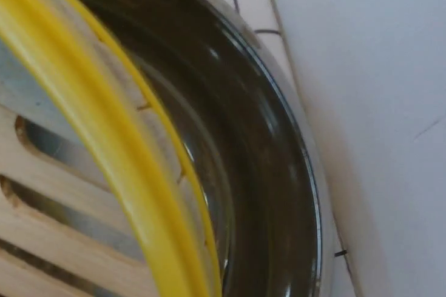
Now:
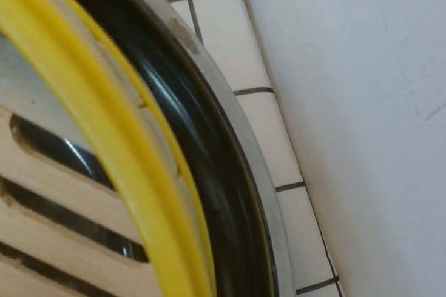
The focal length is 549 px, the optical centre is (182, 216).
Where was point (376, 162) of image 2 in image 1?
[380, 162]
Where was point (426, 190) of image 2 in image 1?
[416, 184]
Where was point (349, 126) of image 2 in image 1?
[361, 134]
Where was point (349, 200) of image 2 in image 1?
[358, 191]
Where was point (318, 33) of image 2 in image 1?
[341, 63]
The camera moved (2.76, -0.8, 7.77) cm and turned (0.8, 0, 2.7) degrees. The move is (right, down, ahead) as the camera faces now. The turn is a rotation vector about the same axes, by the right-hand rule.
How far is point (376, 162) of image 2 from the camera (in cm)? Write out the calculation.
Same point in image 1: (380, 162)
Lens distortion: small
With the camera's turn undone = (380, 162) rotated by (-0.8, 0, -2.7) degrees = (377, 160)
Parallax in y = 160 - 162 = -2 px, too small to triangulate
Depth ~ 22.8 cm
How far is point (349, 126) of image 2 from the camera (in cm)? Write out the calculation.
Same point in image 1: (361, 134)
Lens distortion: small
With the camera's turn undone = (361, 134) rotated by (-0.8, 0, -2.7) degrees = (357, 134)
Parallax in x = 357 - 349 = 8 px, too small to triangulate
Depth ~ 23.4 cm
